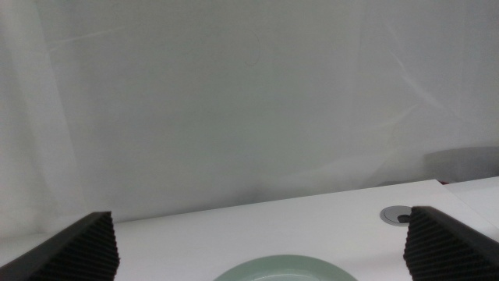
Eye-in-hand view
Does the green bowl at <286, 268> lie closer than 20 inches to the tips of the claw? Return JSON.
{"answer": true}
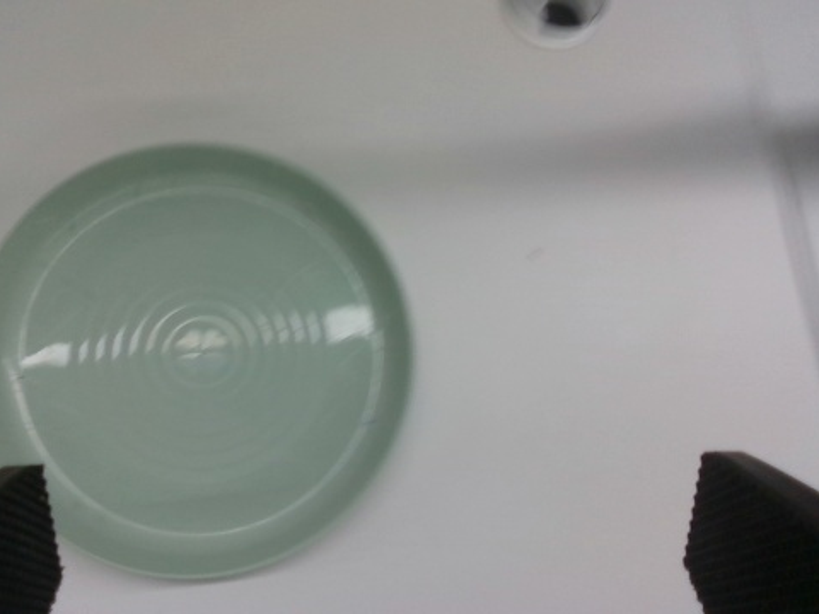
Does the green bowl at <191, 335> lie closer than 3.6 inches to the tips of the claw? Return JSON.
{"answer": false}
